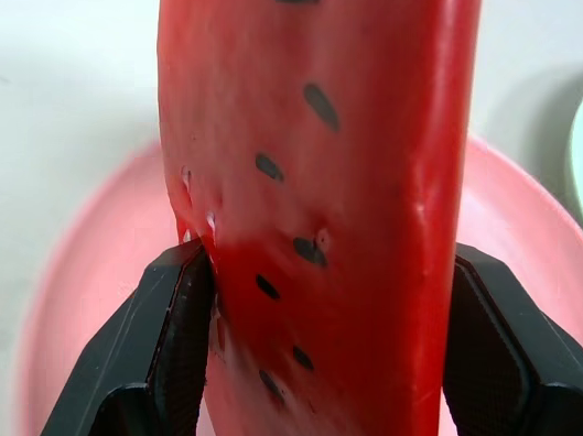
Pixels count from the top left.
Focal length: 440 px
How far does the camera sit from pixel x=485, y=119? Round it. 23 centimetres
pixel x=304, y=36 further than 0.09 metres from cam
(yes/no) no
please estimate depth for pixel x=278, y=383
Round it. 8 centimetres
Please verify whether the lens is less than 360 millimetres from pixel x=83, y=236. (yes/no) yes
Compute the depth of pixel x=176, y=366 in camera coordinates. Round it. 7 centimetres
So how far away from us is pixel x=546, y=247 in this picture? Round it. 19 centimetres
